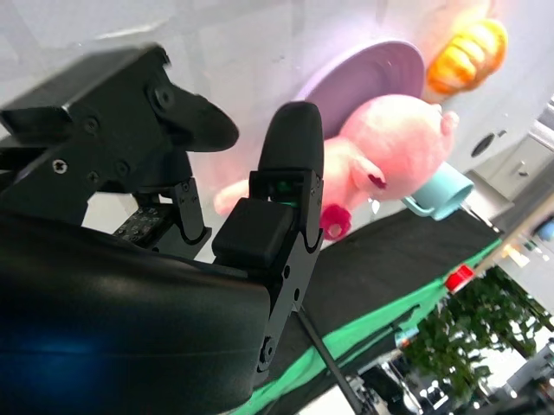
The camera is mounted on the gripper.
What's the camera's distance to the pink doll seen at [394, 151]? 12.2 in
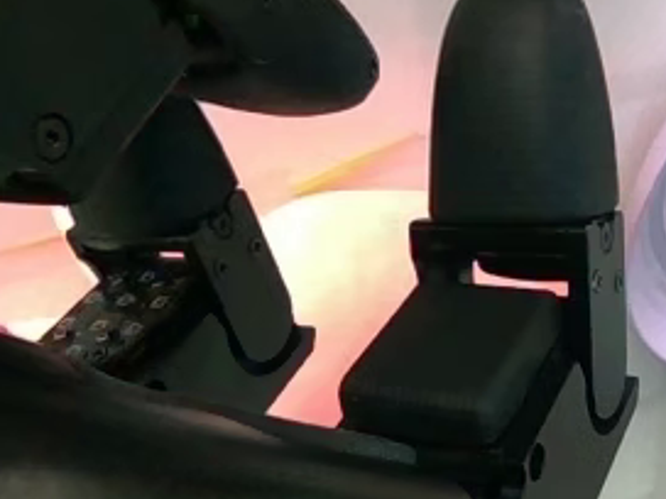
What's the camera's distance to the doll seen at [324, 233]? 11.2 in
